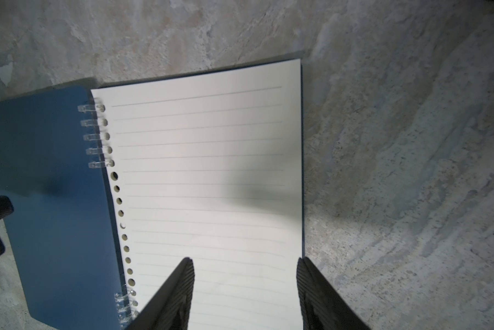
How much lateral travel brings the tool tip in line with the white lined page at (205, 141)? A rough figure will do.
left 3 cm
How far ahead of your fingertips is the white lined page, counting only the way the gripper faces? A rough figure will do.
~6 cm
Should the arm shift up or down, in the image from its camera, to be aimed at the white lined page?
up
